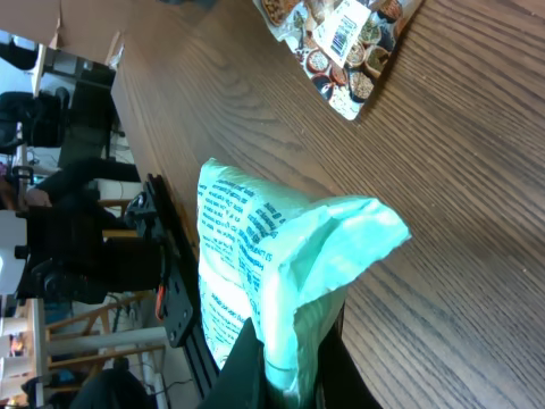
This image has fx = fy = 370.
The surface at (172,364) and the green packet located at (273,251) sit about 212.5 centimetres from each other.
The surface at (2,251) and the surface at (432,145) sit about 35.9 centimetres from each other.
The surface at (285,208) and the surface at (69,97) sit about 393.6 centimetres from each other.
The surface at (442,199) and the surface at (252,163) sit about 20.8 centimetres from each other.
